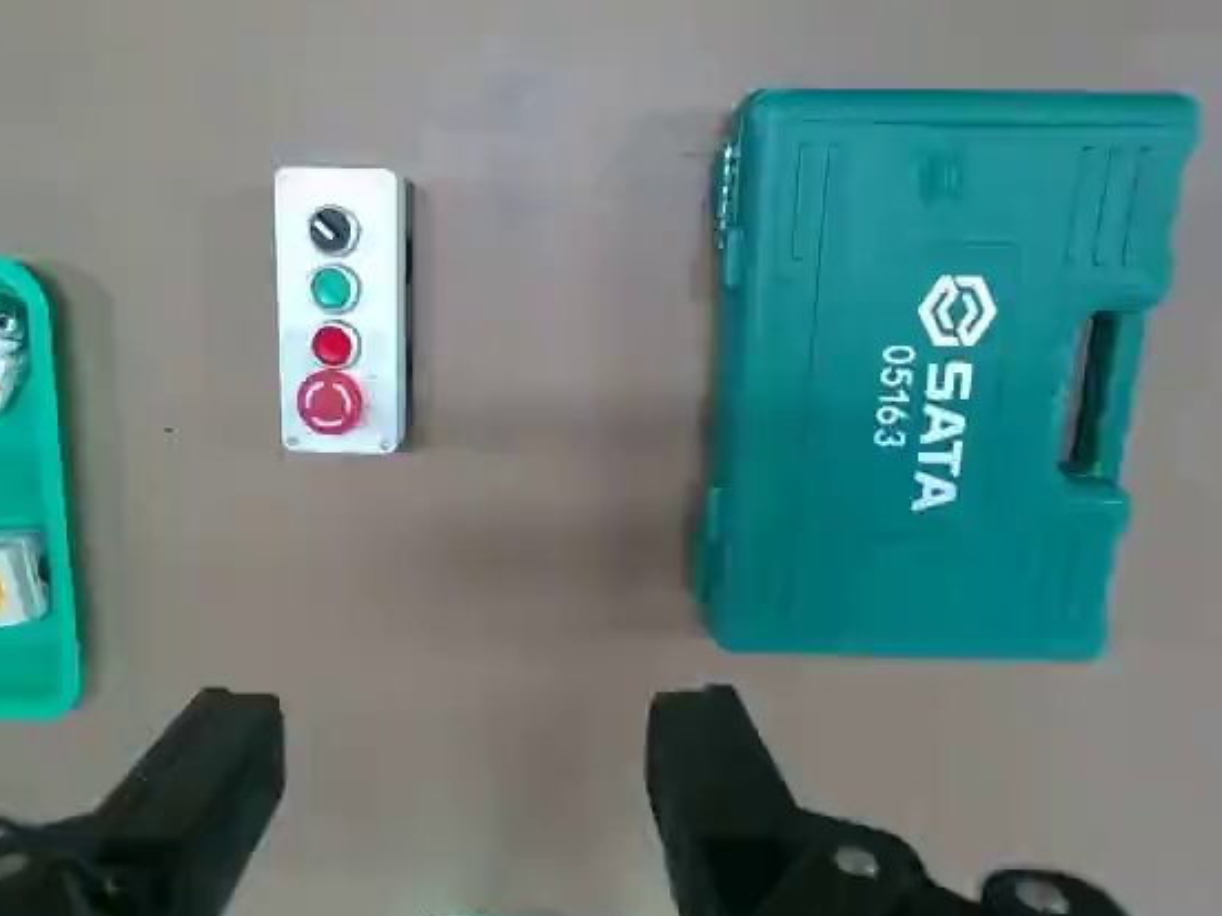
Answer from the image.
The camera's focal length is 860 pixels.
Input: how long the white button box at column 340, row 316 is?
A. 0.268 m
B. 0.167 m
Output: B
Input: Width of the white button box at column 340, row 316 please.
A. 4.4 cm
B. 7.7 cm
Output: B
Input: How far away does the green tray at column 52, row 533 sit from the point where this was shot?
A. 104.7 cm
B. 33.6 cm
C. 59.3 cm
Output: C
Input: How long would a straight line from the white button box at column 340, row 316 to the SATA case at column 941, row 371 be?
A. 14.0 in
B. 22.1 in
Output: A
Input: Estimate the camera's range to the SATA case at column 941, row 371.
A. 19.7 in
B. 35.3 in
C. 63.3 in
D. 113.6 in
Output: A
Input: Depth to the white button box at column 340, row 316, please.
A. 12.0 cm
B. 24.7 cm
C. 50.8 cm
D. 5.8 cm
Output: C
